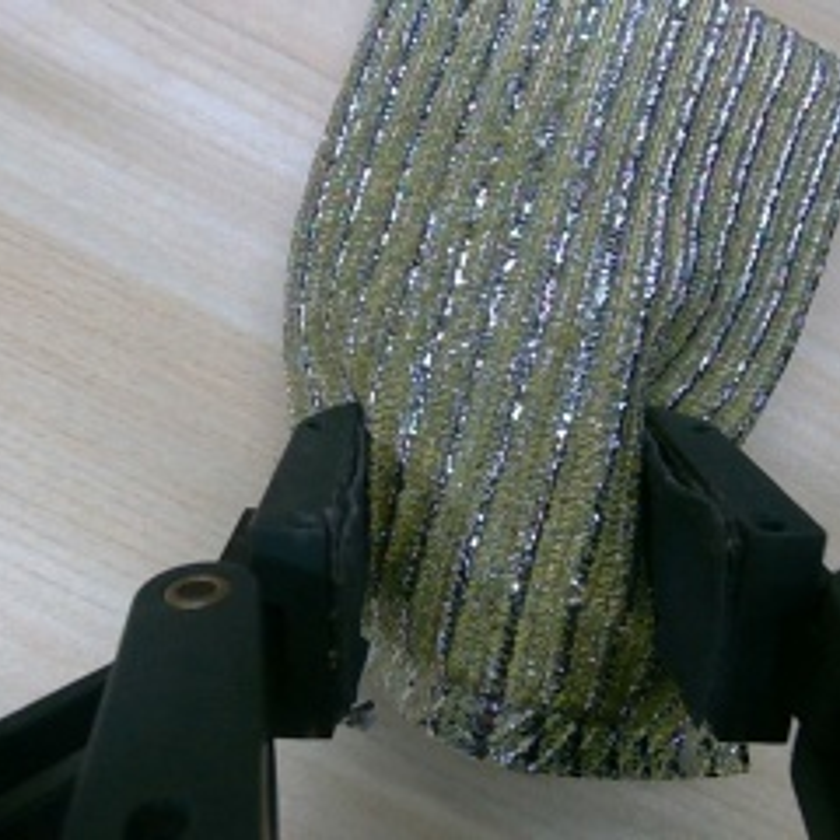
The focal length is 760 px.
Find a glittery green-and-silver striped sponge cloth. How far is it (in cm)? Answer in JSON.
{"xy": [586, 162], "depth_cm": 10.0}
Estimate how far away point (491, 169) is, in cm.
10.2
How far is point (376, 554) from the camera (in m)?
0.096
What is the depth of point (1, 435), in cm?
12.4
